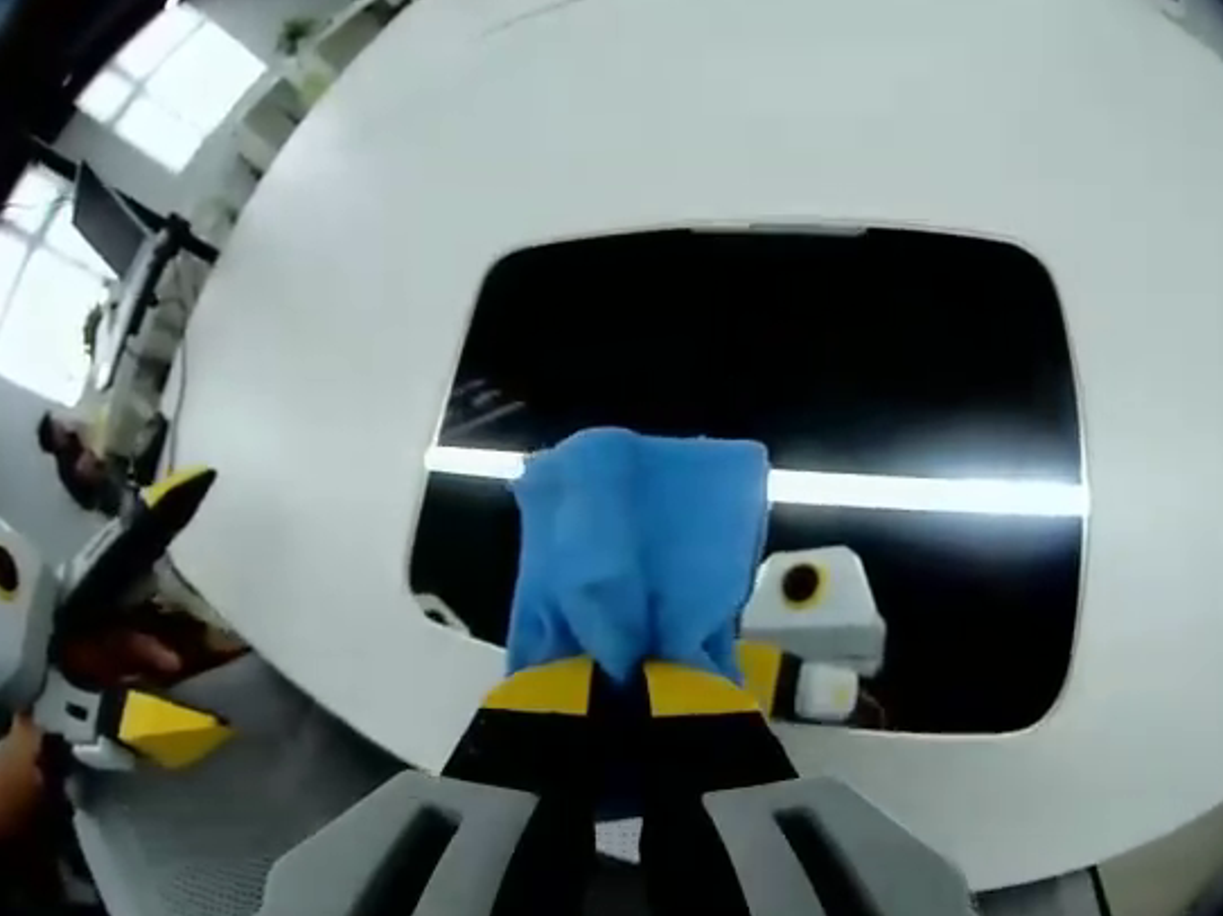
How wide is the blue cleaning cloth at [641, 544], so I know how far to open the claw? 0.059 m.
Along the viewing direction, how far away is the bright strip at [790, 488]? 0.128 m.
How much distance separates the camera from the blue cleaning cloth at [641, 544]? 0.111 m.
